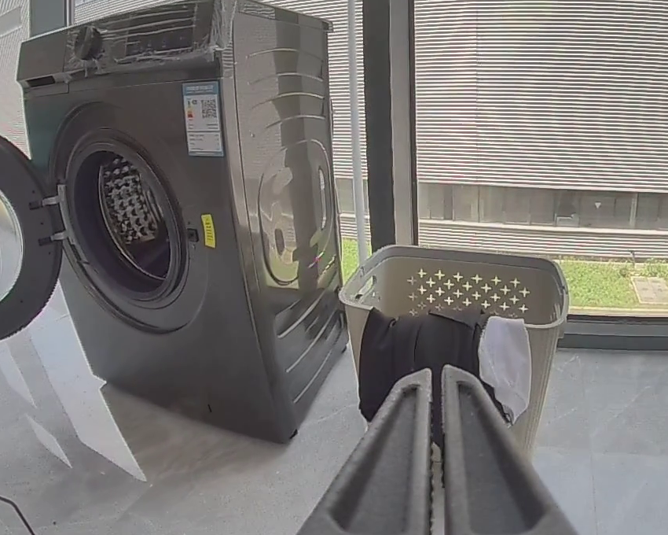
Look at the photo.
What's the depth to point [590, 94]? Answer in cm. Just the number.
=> 75
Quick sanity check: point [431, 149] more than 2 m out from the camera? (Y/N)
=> N
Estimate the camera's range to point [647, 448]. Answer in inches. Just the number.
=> 26
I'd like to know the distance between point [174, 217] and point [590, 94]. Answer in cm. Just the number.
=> 91
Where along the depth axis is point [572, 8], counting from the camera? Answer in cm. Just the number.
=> 68
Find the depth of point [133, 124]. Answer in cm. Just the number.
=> 65
